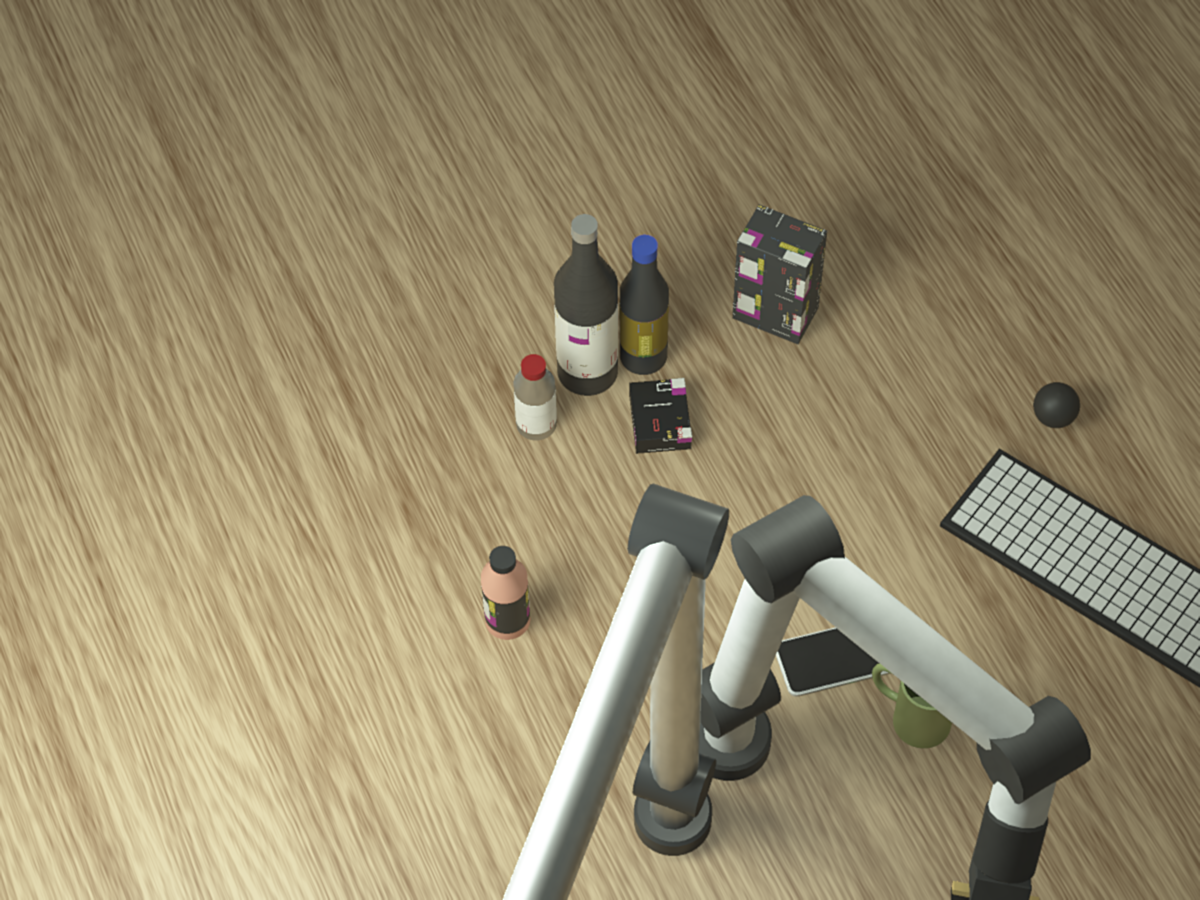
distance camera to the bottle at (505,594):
2.86 metres
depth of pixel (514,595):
2.86 metres
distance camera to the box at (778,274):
3.06 metres
